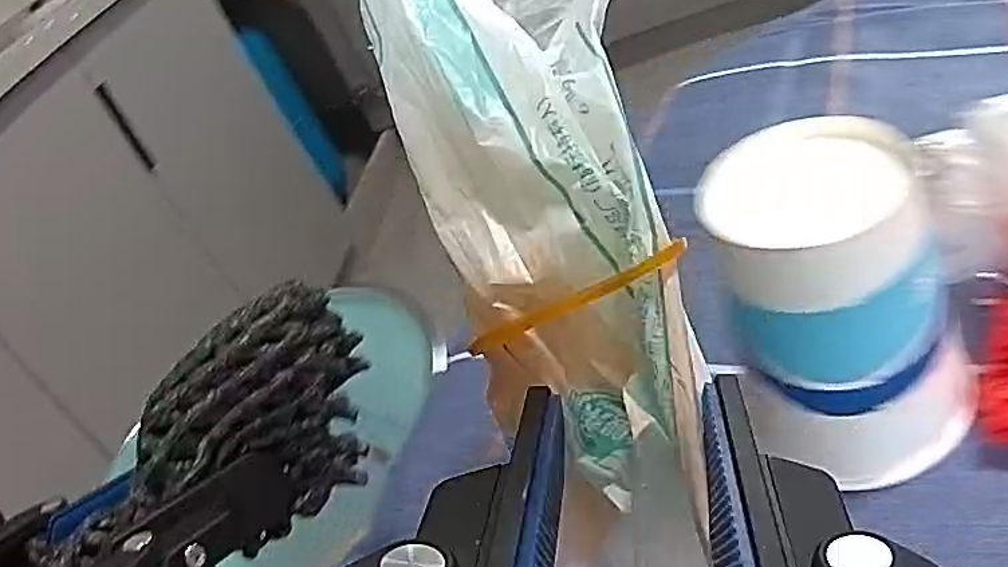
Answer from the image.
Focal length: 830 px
Q1. Say the depth of the white-and-blue paper cup at (x=814, y=212).
A1. I'd estimate 0.189 m.

Q2. Determine the physical width of the white-and-blue paper cup at (x=814, y=212).
A2. Around 0.053 m across.

